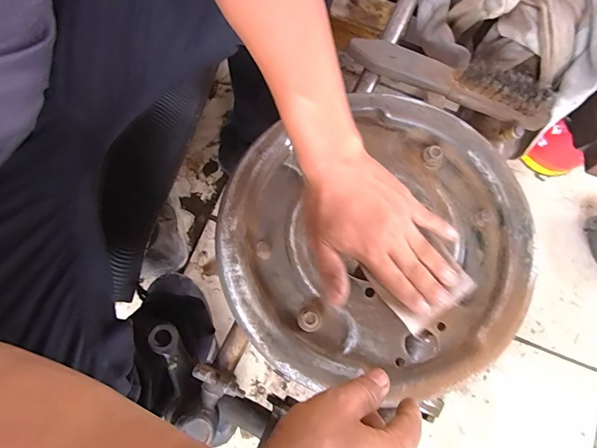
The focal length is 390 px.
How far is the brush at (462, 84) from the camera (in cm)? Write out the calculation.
Edges: (349, 45), (550, 110)
Actual span parallel to the image plane ~ 23.6 cm
Apparent span = sqrt((550 - 349)**2 + (110 - 45)**2) = 211 px
Depth = focal length * actual span / apparent span = 390 * 23.6 / 211 = 43.6 cm
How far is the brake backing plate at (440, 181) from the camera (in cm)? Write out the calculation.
Edges: (215, 250), (532, 250)
Actual span parallel to the image plane ~ 30.8 cm
Apparent span = 532 - 215 = 317 px
Depth = focal length * actual span / apparent span = 390 * 30.8 / 317 = 37.9 cm
